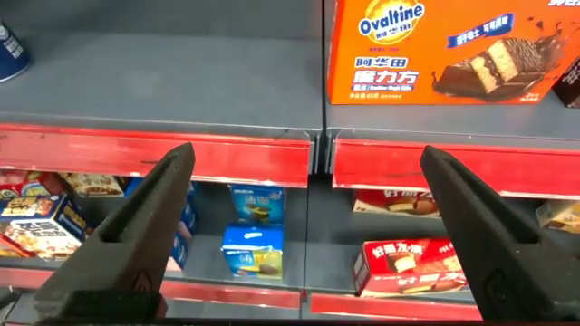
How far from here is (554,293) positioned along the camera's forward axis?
65mm

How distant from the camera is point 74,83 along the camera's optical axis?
0.277m

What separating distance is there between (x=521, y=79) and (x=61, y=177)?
78.5cm

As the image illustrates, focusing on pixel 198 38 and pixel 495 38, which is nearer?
pixel 495 38

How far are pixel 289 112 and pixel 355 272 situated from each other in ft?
1.331

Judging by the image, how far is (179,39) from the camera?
0.323 meters

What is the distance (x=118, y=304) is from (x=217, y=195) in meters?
0.622

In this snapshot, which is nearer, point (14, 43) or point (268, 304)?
point (14, 43)

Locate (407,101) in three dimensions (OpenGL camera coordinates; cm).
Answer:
(9.8, 5.0, -24.4)

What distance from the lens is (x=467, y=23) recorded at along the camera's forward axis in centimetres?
19.4

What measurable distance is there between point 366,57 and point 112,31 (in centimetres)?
29.7

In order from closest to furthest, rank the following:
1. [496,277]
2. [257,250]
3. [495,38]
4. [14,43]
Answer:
[496,277]
[495,38]
[14,43]
[257,250]

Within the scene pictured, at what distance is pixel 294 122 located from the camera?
0.238 meters

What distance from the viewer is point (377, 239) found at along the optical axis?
61.1 cm

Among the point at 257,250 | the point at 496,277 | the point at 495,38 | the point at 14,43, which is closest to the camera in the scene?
the point at 496,277

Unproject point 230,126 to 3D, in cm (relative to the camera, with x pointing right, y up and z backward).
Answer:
(-4.6, 2.9, -23.7)

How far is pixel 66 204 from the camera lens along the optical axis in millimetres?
510

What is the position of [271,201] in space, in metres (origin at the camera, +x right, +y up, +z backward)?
(-0.033, -0.075, -0.569)

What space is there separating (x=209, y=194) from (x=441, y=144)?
542 mm

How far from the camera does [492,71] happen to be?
0.221m

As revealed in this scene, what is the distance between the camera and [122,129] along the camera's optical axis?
245 mm

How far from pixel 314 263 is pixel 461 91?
1.454 ft

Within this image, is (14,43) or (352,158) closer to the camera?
(352,158)
